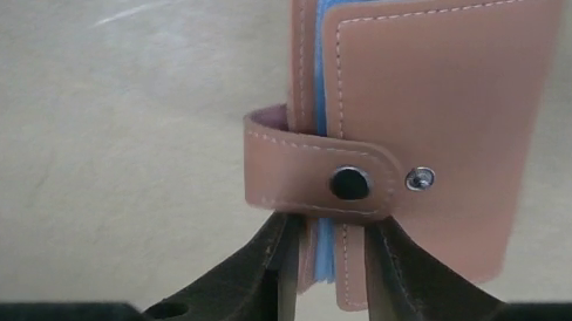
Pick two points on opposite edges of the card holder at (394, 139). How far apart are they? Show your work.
Actual span ≈ 7.0 cm
Edges: (288, 96), (526, 153)
Span in the image = √((526 - 288)² + (153 - 96)²) = 245 px
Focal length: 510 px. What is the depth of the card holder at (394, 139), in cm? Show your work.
Distance from the camera = focal length · actual span / span in the image = 510 · 7.0 / 245 = 14.6 cm
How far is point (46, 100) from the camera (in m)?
0.172
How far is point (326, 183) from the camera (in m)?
0.130
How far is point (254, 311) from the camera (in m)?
0.075
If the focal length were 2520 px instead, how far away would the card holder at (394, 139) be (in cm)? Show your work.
Distance from the camera = focal length · actual span / span in the image = 2520 · 7.0 / 245 = 72.0 cm
